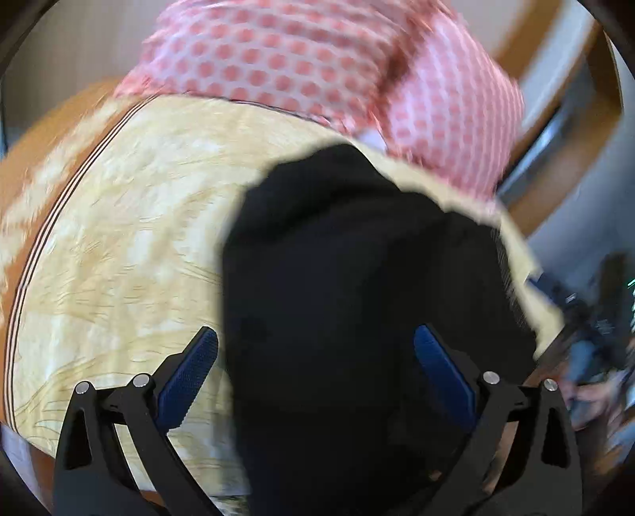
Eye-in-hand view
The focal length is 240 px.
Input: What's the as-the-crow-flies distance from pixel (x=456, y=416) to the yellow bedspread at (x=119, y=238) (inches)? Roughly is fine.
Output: 9 inches
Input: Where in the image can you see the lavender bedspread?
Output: lavender bedspread not visible
